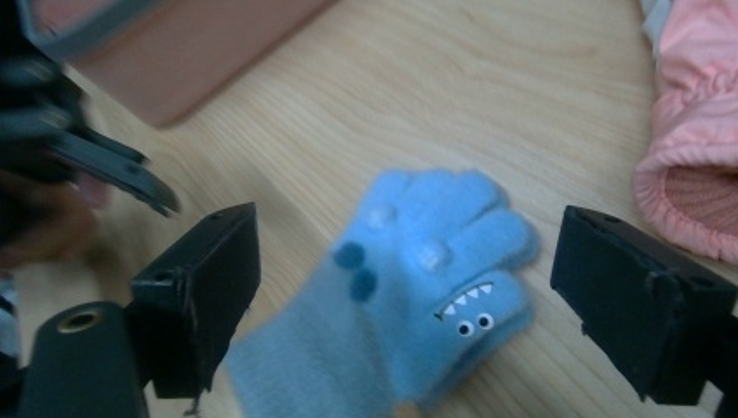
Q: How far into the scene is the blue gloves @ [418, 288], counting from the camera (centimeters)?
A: 15.4 cm
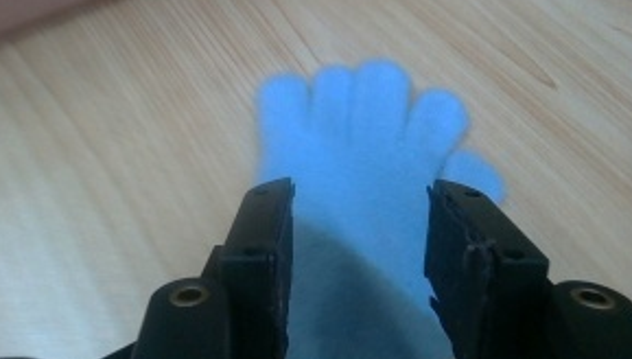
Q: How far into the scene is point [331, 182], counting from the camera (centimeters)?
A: 14.6 cm
